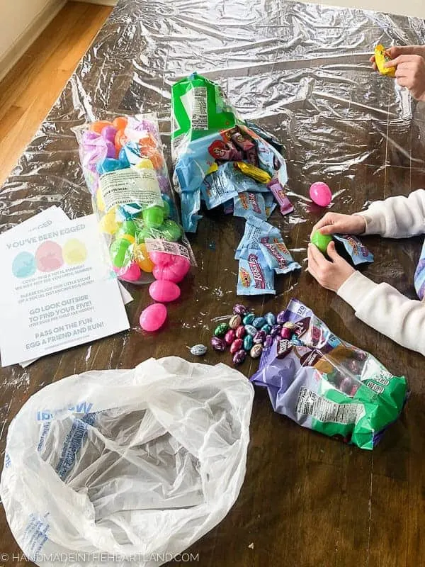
- What's the minimum gripper opening that fits around the blue candy bag at (254, 274), in feet?
= 0.2
- Actual length of the nutrition label on bag at (327, 408), please. [feet]
= 0.3
- For my lab report, what is the width of the white sleeve cuff at (356, 289), in feet?
= 0.2
- The clear plastic bag at (132, 193) width, in feet?
= 0.5
